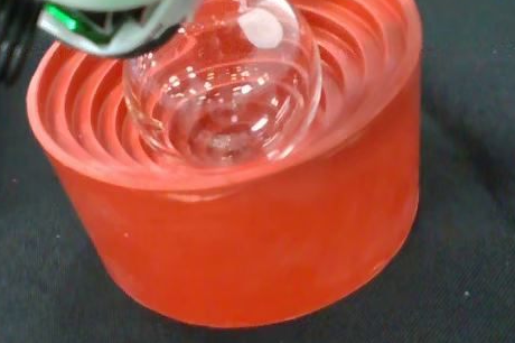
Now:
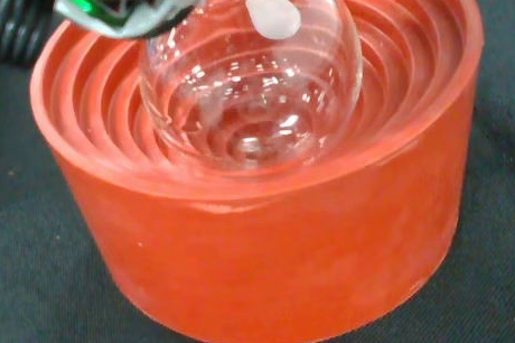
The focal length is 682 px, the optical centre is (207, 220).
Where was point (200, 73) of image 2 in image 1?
[176, 82]
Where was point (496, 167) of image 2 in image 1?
[454, 159]
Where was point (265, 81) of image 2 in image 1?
[240, 89]
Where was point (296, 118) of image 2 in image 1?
[266, 120]
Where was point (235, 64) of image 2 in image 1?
[211, 75]
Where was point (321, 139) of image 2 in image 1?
[288, 137]
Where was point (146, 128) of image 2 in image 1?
[132, 134]
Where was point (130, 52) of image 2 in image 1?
[115, 67]
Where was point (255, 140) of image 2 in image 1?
[230, 141]
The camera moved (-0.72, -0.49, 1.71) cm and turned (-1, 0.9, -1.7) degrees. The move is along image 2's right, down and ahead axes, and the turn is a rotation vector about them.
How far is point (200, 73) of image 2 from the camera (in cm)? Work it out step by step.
Match in image 1: (176, 82)
Lens distortion: small
Corrected for the turn = (176, 82) rotated by (1, -0.9, 1.7) degrees = (169, 68)
Parallax in x = 169 - 200 = -31 px
Pixels from centre = 169 - 207 = -38 px
Depth = (focal length · move right - pixels from centre · move ahead) / parallax = (682 · (-0.72) - (-38) · 1.71) / (-31) = (-491.04 - (-64.98)) / (-31) = -426.06 / (-31) = 13.7 cm
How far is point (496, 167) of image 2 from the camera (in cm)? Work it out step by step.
Match in image 1: (454, 159)
Lens distortion: small
Corrected for the turn = (454, 159) rotated by (1, -0.9, 1.7) degrees = (444, 155)
Parallax in x = 444 - 496 = -52 px
Pixels from centre = 444 - 207 = 237 px
Depth = (focal length · move right - pixels from centre · move ahead) / parallax = (682 · (-0.72) - 237 · 1.71) / (-52) = (-491.04 - 405.27) / (-52) = -896.31 / (-52) = 17.2 cm
